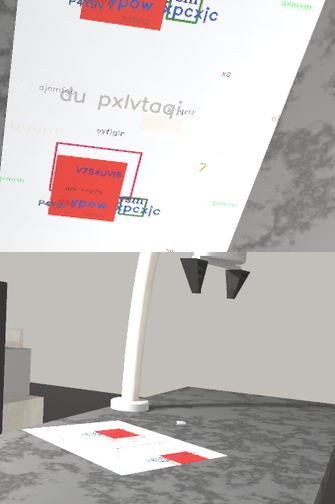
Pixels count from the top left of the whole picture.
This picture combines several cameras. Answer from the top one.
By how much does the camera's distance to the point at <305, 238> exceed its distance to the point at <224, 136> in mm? 75 mm
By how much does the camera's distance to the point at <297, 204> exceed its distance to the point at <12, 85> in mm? 104 mm
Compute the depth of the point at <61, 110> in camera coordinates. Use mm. 383 mm
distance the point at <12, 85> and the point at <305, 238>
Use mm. 298 mm
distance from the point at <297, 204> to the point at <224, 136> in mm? 102 mm
